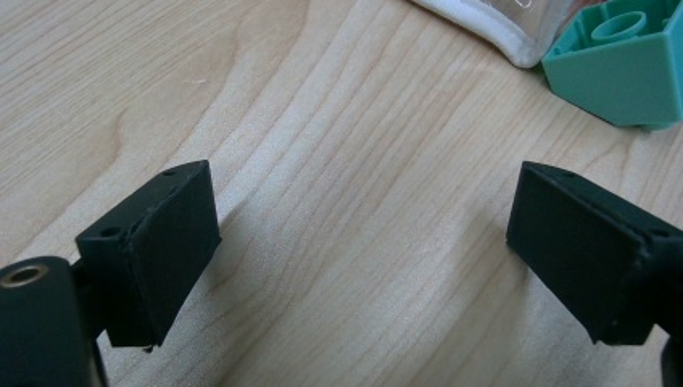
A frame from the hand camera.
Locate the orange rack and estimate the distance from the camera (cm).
This image doesn't seem to have an orange rack in it.
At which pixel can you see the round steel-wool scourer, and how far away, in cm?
I'd need a view that shows the round steel-wool scourer, and this one doesn't.
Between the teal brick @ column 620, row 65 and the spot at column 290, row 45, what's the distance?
10.5 cm
